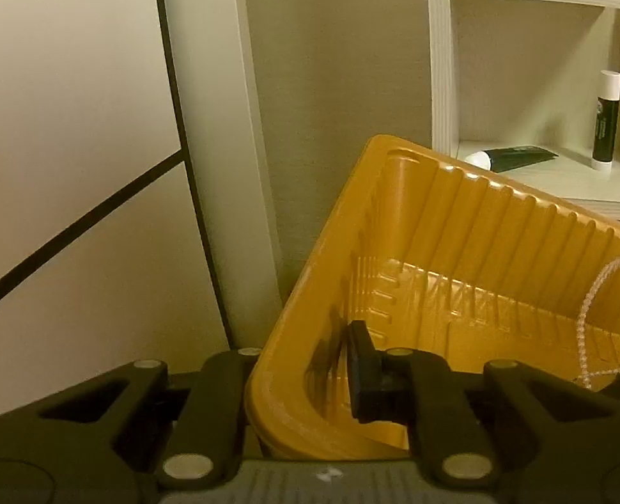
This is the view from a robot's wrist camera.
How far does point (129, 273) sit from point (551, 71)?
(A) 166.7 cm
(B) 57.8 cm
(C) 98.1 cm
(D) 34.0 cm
D
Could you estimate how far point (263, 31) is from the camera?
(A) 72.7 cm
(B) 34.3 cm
B
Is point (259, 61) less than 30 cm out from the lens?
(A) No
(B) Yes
A
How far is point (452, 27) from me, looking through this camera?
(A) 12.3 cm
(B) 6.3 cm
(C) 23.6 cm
C
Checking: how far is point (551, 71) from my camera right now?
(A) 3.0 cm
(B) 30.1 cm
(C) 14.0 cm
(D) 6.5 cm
B
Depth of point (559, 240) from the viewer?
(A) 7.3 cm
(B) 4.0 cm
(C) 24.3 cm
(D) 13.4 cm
C
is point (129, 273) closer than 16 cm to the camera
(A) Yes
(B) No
B
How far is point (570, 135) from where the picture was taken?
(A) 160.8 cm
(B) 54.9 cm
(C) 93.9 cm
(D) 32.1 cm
D
